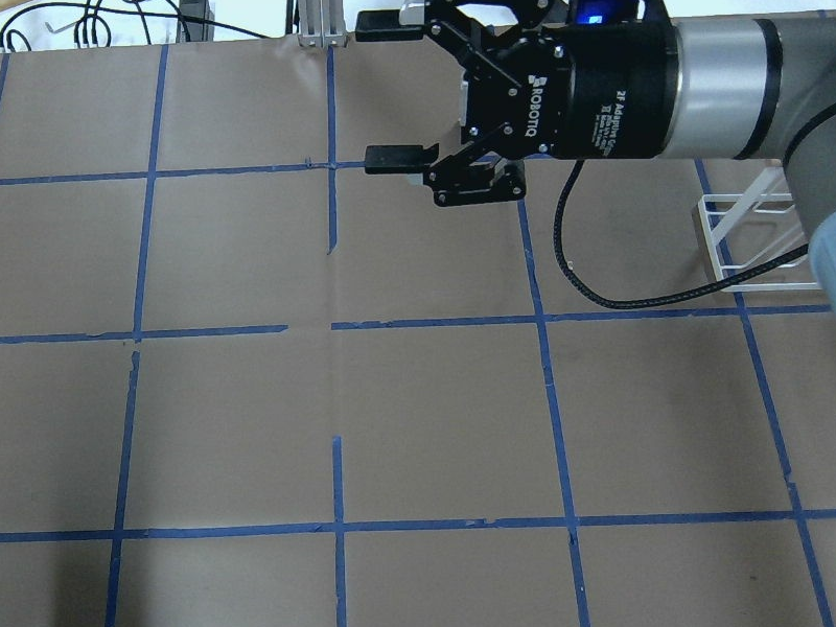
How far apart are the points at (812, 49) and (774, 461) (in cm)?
56.4
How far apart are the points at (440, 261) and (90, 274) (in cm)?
44.6
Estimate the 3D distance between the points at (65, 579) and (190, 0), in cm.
92.8
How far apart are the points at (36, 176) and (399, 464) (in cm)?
62.9
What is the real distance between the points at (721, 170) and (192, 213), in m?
0.690
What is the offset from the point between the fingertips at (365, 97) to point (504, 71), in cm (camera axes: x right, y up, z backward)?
7.4, 0.0, 4.4
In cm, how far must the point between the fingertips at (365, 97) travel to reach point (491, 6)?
9.8
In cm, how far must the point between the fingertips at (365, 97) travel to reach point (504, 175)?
10.4
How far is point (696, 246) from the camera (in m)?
0.903
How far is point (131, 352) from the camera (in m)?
0.885
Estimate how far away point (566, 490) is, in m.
0.791
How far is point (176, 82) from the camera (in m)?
1.054
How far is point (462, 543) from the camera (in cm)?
76.9
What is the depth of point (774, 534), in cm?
76.3
